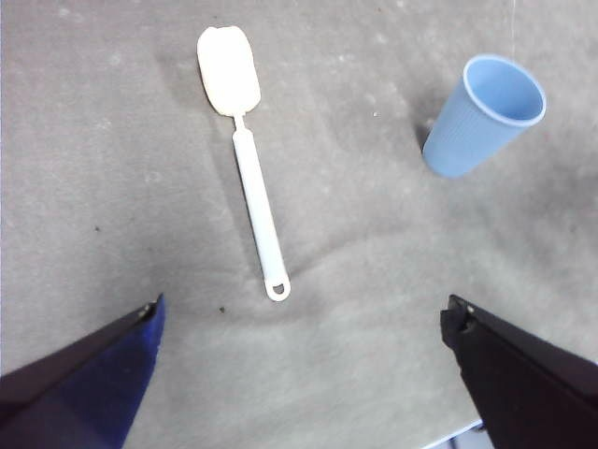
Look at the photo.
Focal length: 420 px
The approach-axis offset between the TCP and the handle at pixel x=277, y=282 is 8in.
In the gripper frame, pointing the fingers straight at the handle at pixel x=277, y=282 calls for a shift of 1in left and 4in down.
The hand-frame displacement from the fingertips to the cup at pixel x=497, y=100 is 7in right, 2in up and 13in forward.
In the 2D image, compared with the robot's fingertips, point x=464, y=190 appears higher.
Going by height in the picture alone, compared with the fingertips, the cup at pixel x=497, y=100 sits higher.
